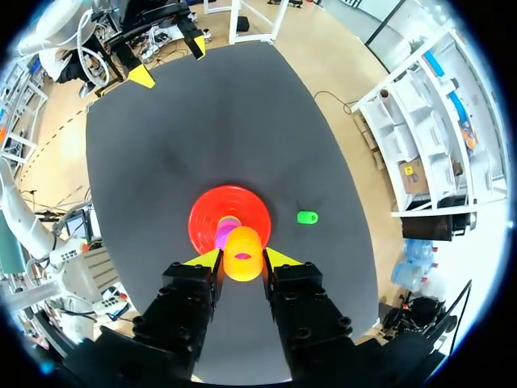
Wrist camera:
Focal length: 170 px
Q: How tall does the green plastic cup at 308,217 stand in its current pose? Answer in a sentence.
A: As it sits, the green plastic cup at 308,217 is 5 cm tall.
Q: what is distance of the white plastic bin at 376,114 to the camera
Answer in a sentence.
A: The white plastic bin at 376,114 lies at roughly 106 cm from the camera.
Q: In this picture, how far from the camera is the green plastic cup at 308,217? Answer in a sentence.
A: Along the camera's viewing axis, the green plastic cup at 308,217 is 33 cm out.
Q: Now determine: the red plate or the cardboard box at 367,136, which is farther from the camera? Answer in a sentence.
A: As for the red plate and the cardboard box at 367,136, the farther away is the cardboard box.
